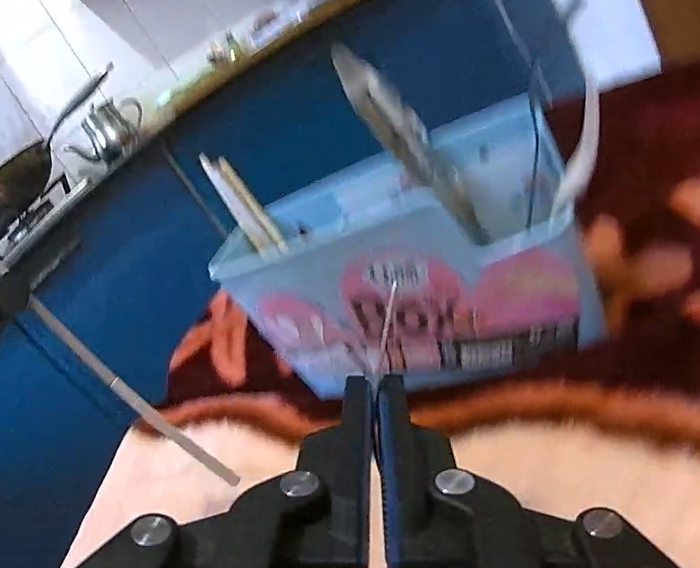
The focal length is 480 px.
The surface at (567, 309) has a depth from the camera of 21 cm.
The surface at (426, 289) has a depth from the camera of 22 cm.
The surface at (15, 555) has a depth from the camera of 66 cm.
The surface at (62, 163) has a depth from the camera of 103 cm.
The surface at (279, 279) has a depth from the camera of 24 cm.
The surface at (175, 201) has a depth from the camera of 76 cm.
